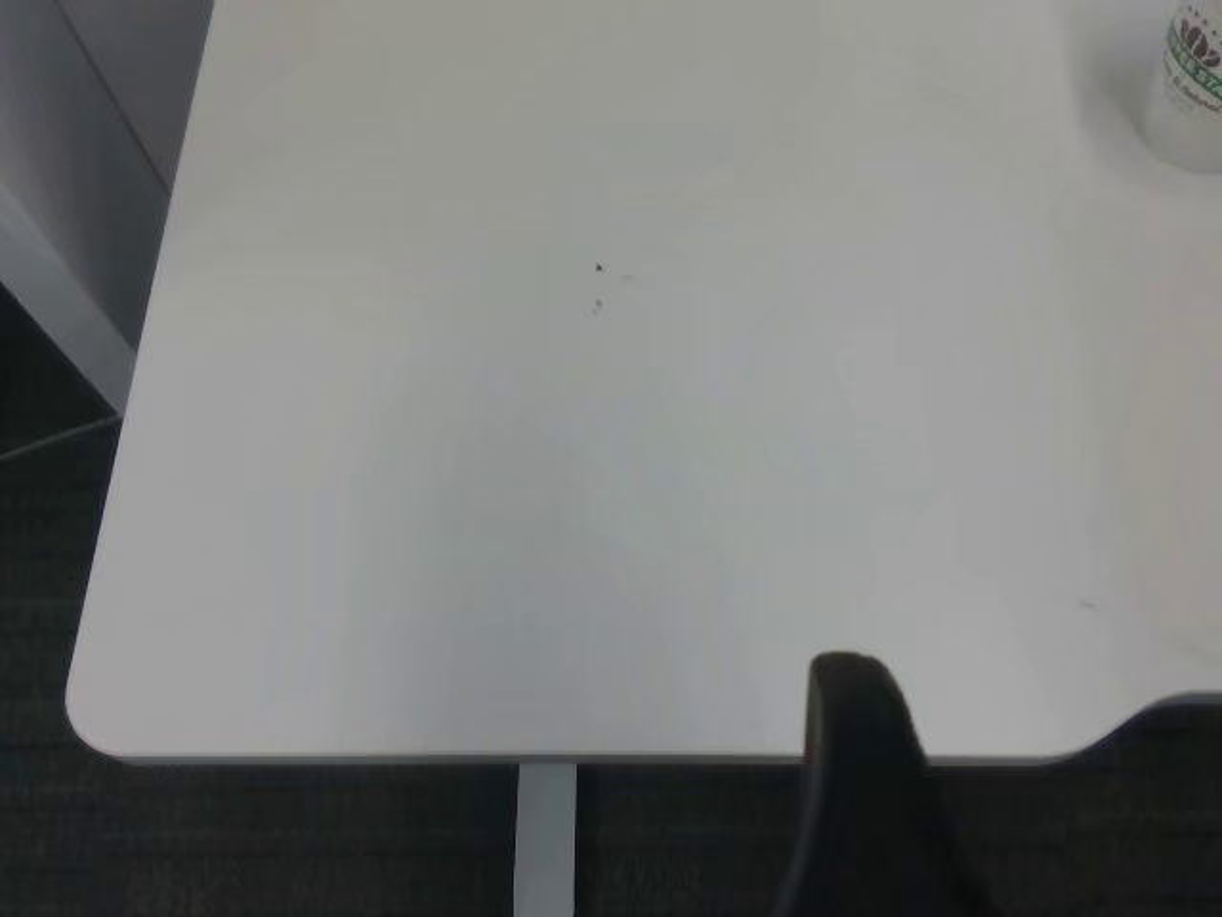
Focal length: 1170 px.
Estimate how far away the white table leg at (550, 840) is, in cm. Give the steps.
True span ≈ 6.2 cm
Opposite edges: (517, 840), (574, 841)
Span in the image = sqrt((574 - 517)^2 + (841 - 840)^2) = 57 px
Depth = focal length * true span / span in the image = 1170 * 6.2 / 57 = 127.3 cm
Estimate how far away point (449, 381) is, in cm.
56.0
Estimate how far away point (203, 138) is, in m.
0.631
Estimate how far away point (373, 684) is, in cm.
49.8
